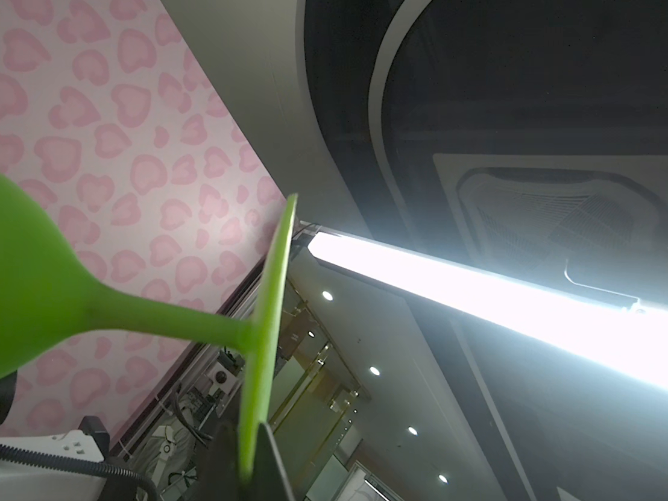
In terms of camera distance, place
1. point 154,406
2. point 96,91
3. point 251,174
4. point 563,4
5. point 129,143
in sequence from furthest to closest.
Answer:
point 563,4, point 251,174, point 154,406, point 129,143, point 96,91

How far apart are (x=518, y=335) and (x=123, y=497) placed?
0.48m

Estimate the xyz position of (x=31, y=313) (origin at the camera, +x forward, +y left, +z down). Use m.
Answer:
(0.093, 0.079, 0.016)

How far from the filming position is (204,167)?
0.76 metres

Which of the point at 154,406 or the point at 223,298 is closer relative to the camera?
the point at 154,406

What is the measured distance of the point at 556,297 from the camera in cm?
55.9

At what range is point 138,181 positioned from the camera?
0.67 m

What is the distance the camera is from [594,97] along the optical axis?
1.91 metres

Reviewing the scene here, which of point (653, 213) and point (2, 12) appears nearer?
point (2, 12)

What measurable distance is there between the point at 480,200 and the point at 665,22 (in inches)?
37.00

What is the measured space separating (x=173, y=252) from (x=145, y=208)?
0.10m

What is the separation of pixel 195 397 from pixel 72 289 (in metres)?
0.77

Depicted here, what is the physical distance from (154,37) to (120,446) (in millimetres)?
704

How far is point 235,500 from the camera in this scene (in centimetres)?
7.1

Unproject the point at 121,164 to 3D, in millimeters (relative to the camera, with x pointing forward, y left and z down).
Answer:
(642, 374, -140)

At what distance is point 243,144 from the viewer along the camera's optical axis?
2.672 ft

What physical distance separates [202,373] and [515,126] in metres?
1.81

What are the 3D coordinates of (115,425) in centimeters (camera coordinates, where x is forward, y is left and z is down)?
(72.0, 41.4, 31.2)

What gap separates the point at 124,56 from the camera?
24.06 inches

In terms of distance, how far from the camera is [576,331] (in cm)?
53.9

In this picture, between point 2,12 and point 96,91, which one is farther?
point 96,91

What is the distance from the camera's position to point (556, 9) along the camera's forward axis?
1937 millimetres

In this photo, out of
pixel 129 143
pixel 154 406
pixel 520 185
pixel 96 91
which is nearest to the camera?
pixel 96 91
